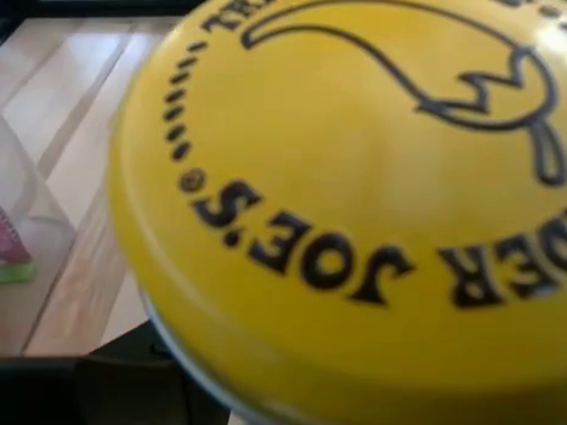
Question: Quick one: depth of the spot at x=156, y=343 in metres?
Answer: About 0.065 m

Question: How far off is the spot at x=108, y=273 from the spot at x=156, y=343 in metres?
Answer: About 0.213 m

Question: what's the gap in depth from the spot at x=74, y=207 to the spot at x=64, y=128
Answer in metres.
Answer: About 0.056 m

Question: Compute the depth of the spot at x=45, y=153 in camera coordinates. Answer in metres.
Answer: About 0.333 m

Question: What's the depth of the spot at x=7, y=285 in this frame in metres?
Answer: About 0.256 m

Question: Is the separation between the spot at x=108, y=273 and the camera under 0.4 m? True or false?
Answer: True

